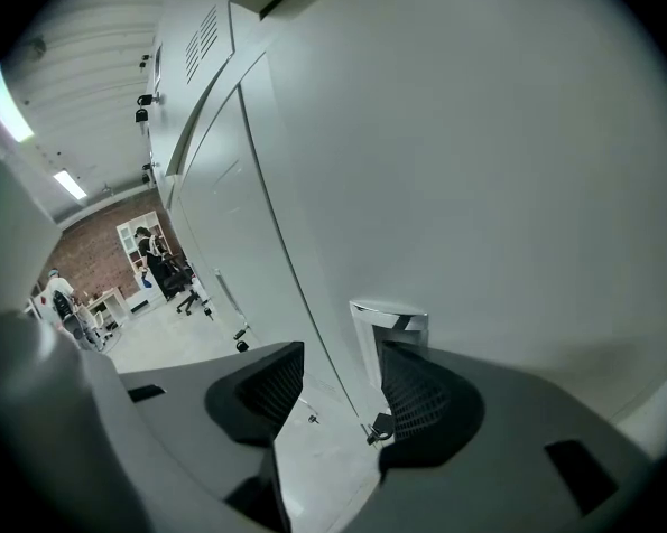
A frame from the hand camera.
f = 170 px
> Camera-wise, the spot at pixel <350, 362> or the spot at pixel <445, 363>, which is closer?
the spot at pixel <445, 363>
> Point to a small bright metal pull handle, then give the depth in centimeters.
<391, 323>, 8.3 centimetres
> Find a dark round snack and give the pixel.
not in the image
